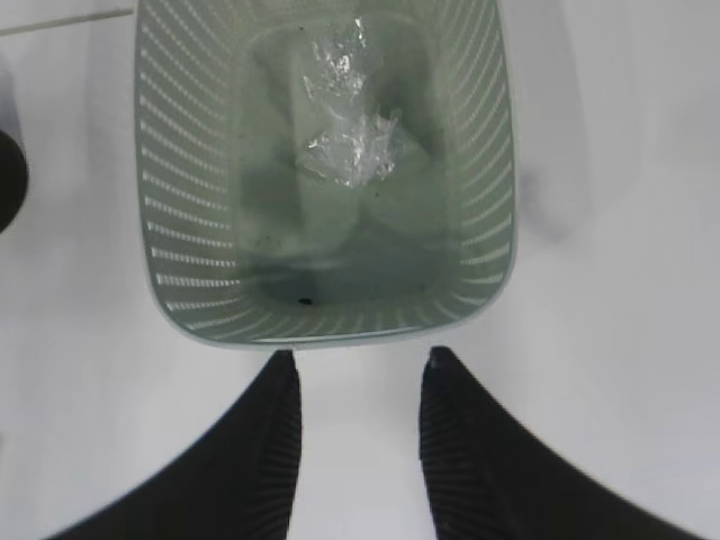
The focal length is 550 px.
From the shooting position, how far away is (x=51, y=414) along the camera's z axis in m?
0.308

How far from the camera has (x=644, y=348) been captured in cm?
28.8

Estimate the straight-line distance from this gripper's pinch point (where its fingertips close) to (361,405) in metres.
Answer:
0.183

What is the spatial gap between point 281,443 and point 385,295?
8.22 inches

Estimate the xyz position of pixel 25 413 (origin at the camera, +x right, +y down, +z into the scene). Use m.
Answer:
(-0.187, 0.091, 0.309)

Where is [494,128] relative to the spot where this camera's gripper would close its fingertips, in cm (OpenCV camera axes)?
(6.0, -7.9, 12.5)

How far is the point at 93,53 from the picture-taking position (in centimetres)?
34.2

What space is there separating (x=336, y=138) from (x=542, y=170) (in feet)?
0.383

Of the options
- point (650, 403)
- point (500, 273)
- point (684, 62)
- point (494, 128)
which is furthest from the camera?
point (684, 62)

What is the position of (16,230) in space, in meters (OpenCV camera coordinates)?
(-0.203, -0.011, 0.327)

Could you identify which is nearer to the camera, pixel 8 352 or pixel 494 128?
pixel 494 128

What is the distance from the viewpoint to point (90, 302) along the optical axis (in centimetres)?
31.6

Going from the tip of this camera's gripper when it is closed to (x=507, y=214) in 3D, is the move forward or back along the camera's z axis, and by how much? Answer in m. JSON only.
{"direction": "forward", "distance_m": 0.101}

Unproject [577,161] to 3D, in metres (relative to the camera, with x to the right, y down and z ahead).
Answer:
(0.119, -0.048, 0.306)

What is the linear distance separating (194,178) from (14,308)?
13.9 centimetres

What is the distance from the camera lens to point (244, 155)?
0.319 meters

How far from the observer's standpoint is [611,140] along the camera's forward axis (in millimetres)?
306

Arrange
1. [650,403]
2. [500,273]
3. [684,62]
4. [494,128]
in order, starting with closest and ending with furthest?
1. [500,273]
2. [494,128]
3. [650,403]
4. [684,62]

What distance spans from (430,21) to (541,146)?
9.5cm

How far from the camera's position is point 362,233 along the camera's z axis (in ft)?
1.011

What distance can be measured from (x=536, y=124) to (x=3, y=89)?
32.2cm

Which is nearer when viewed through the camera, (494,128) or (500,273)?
(500,273)

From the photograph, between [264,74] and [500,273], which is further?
[264,74]

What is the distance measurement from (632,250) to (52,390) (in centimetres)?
32.6

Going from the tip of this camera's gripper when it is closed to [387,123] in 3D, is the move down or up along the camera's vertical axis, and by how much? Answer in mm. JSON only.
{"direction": "up", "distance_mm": 90}

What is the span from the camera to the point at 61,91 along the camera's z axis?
34.0 centimetres

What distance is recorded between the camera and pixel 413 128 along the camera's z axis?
1.031 feet
